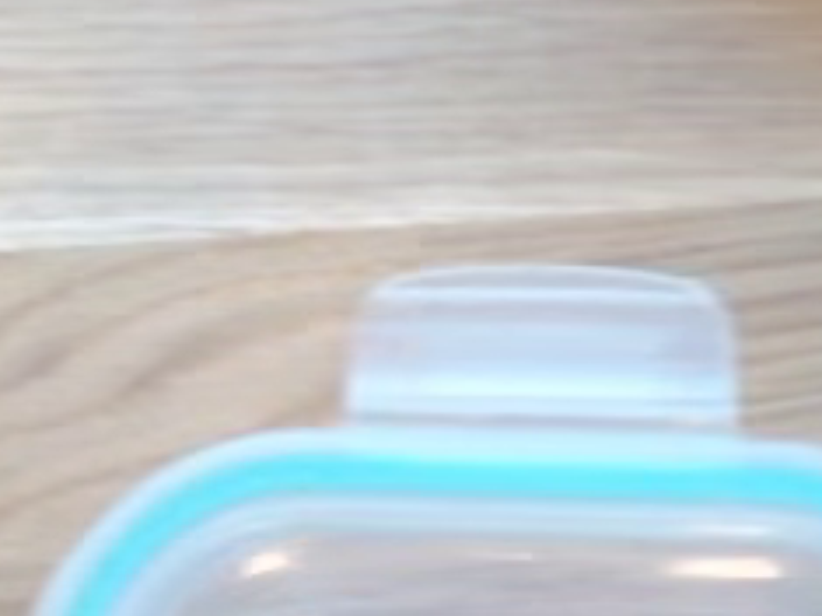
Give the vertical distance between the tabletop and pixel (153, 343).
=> About 0.0 cm.
